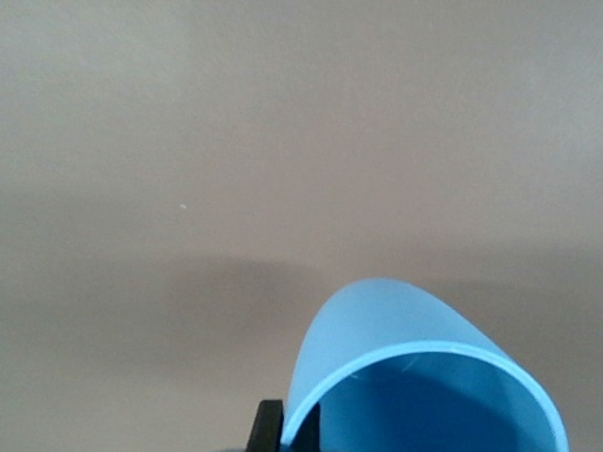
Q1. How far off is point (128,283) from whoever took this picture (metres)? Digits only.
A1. 0.325

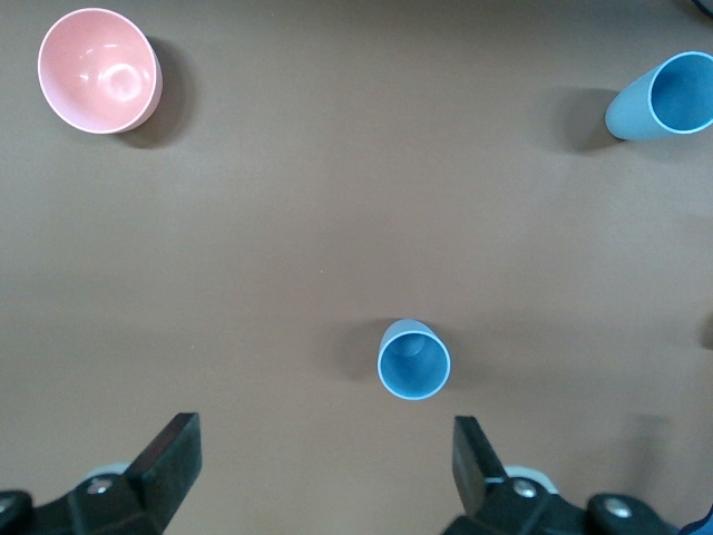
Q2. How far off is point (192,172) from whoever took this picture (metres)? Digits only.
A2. 0.546

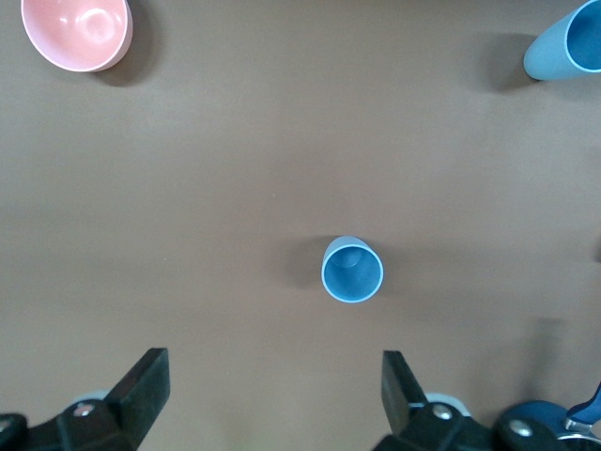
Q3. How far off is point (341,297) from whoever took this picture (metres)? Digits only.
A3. 0.469

